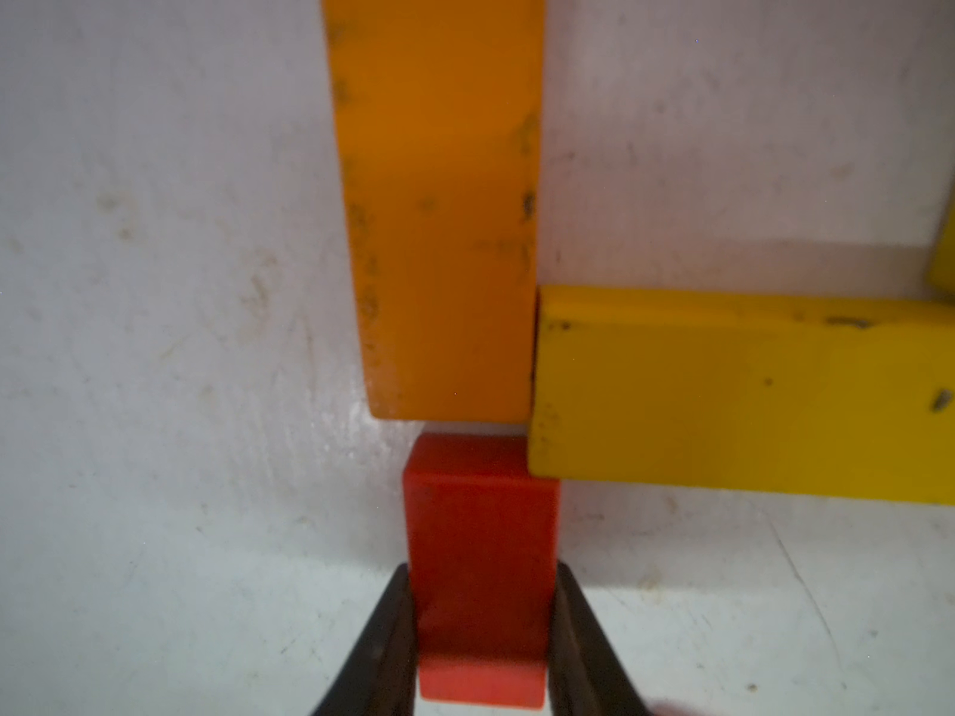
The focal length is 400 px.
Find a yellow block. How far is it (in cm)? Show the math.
Position in the image: (911, 401)
Opposite edges: (805, 493), (817, 298)
Apparent span = √((817 − 805)² + (493 − 298)²) = 195 px
Real span ≈ 3.1 cm
Depth = focal length × real span ÷ apparent span = 400 × 3.1 ÷ 195 = 6.4 cm
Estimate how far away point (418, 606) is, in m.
0.084
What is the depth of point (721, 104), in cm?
6.2
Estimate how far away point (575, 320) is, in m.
0.062
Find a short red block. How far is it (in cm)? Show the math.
Position in the image: (481, 511)
Opposite edges: (409, 568), (555, 573)
Apparent span = √((555 − 409)² + (573 − 568)²) = 146 px
Real span ≈ 2.9 cm
Depth = focal length × real span ÷ apparent span = 400 × 2.9 ÷ 146 = 7.9 cm
